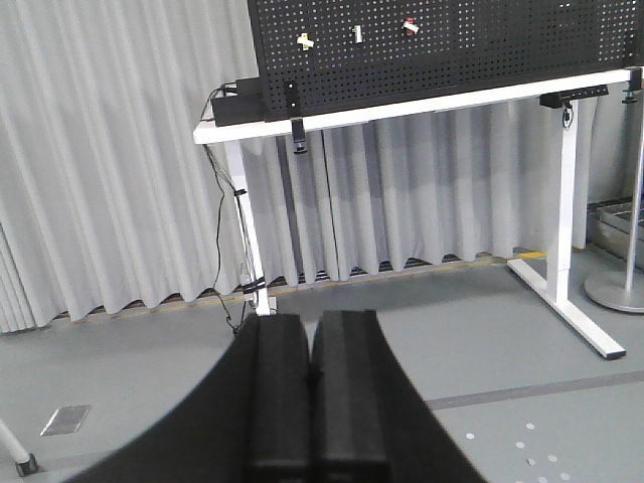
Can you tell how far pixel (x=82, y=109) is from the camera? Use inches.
Roughly 74.6 inches.
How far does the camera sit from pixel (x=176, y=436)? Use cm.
7.0 centimetres from the camera.
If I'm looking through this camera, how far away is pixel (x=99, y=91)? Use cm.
I'd say 184.4 centimetres.
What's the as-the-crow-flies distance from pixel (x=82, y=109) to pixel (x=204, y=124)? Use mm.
Around 827 millimetres.
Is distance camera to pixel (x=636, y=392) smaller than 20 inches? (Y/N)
N
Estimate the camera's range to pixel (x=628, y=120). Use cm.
218.2 centimetres or so.
